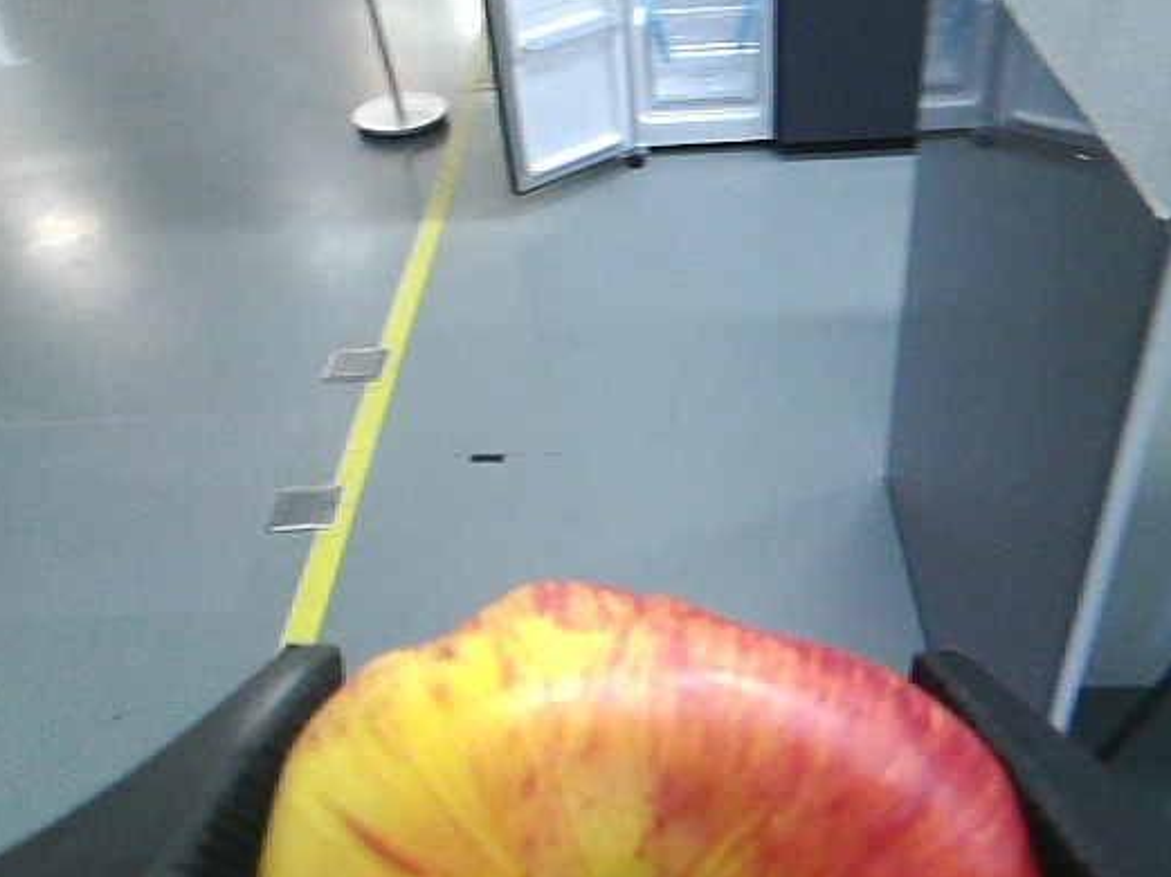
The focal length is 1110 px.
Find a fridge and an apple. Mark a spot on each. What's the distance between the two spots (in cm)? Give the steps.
Fridge: pixel (630, 48), depth ≈ 276.8 cm
Apple: pixel (601, 806), depth ≈ 8.3 cm
Difference across the image ≈ 102.7 cm
Depth difference = 276.8 - 8.3 = 268.5 cm
Total distance = sqrt(difference across the image^2 + depth difference^2) = sqrt(102.7^2 + 268.5^2) = 287.5 cm
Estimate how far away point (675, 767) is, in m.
0.08
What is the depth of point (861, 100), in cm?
283.1
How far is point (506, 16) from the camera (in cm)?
249.4
